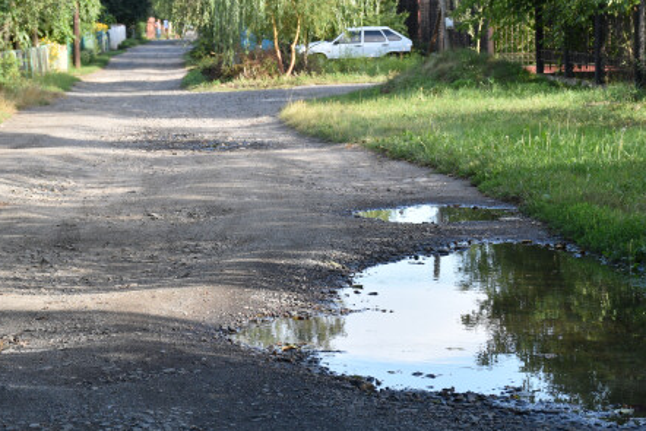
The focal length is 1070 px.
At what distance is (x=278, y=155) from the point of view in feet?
52.9

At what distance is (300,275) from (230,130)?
1307 cm

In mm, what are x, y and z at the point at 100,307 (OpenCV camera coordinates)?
(-1465, 606, 7011)

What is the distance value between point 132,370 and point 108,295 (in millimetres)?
1839

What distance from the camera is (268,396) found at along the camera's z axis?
528 cm

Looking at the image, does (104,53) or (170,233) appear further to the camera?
(104,53)

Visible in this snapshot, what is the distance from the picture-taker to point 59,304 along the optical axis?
7.14m

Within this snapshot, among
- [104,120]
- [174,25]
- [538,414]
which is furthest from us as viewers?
[174,25]

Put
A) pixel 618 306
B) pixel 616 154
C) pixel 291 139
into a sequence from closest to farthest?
pixel 618 306 < pixel 616 154 < pixel 291 139

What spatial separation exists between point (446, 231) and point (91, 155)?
27.7ft

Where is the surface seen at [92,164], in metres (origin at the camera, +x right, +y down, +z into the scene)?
(-3.38, -0.75, 15.58)

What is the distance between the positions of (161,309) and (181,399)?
1.80 metres

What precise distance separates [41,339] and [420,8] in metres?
40.1

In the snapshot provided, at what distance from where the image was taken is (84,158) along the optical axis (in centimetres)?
1632

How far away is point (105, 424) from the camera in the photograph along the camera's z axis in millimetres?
4815

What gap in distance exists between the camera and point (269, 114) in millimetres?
24303

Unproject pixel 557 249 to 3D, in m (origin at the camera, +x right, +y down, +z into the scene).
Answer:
(1.95, 0.28, 9.08)

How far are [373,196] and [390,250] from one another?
9.36 ft

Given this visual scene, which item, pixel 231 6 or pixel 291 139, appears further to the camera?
pixel 231 6

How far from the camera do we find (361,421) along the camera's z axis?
4940 mm

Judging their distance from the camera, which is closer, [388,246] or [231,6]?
[388,246]

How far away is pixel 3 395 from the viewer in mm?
5191

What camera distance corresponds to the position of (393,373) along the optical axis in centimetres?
585
